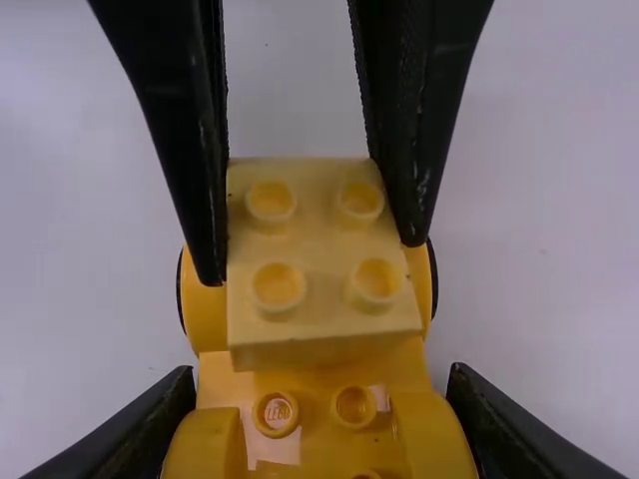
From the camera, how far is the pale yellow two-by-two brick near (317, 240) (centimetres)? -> 7.5
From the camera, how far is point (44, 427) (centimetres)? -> 10.0
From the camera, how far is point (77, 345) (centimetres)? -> 11.0
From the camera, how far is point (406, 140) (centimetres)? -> 6.7
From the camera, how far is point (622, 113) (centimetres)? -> 14.8
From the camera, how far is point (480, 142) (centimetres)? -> 14.2
